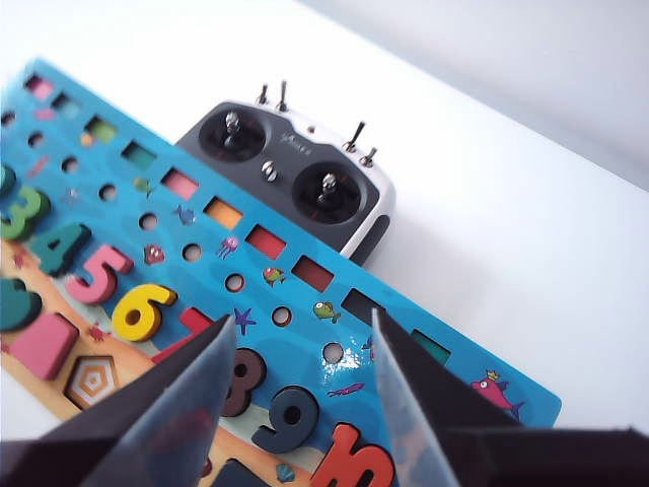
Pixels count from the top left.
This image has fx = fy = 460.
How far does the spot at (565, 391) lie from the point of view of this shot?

It's roughly 0.323 meters from the lens.

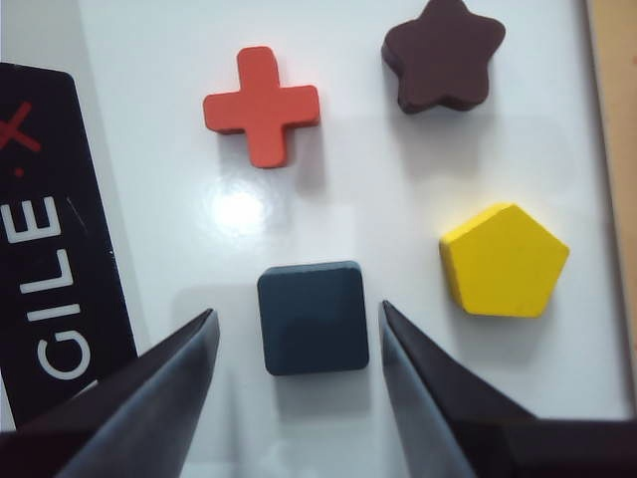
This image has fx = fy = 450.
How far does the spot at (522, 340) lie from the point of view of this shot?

It's roughly 0.159 meters from the lens.

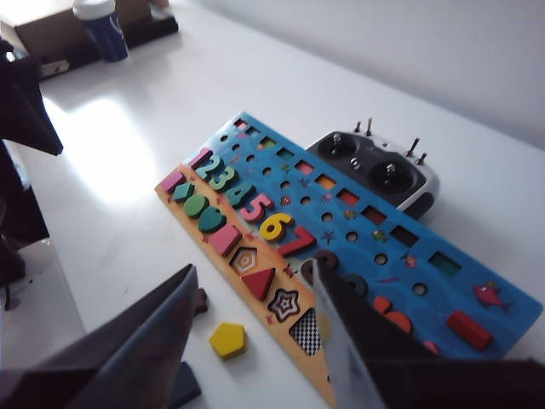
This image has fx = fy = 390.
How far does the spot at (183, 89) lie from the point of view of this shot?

It's roughly 0.739 meters from the lens.

